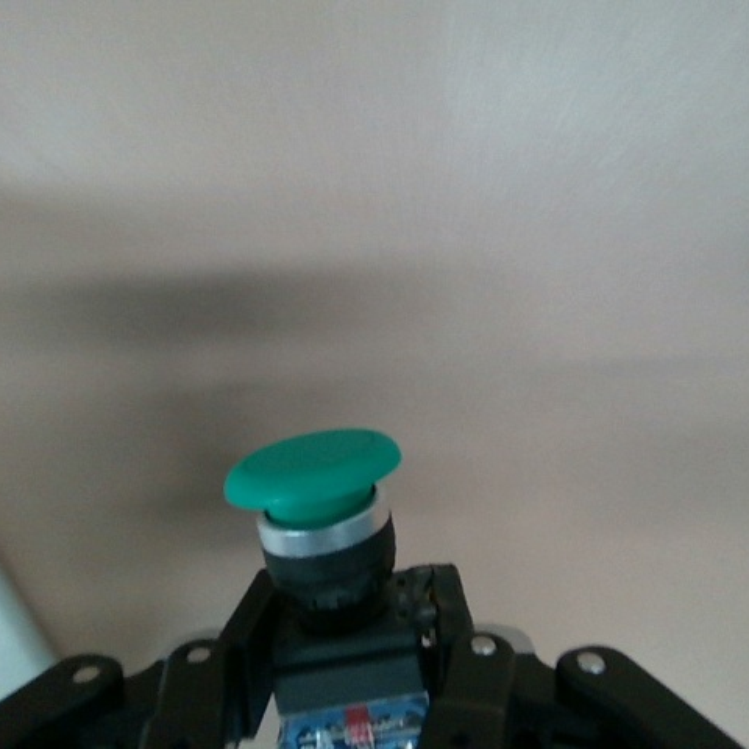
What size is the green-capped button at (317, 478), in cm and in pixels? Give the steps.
True size ≈ 3.7 cm
Opposite edges: (230, 501), (400, 458)
Apparent size = √((400 - 230)² + (501 - 458)²) = 175 px
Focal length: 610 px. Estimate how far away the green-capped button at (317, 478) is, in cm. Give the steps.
Distance from the camera = focal length · true size / apparent size = 610 · 3.7 / 175 = 12.9 cm
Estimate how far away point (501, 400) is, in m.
0.273
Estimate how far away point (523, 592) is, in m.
0.304
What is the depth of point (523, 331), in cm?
26.3
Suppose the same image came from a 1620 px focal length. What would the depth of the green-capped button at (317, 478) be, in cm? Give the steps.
Distance from the camera = focal length · true size / apparent size = 1620 · 3.7 / 175 = 34.3 cm
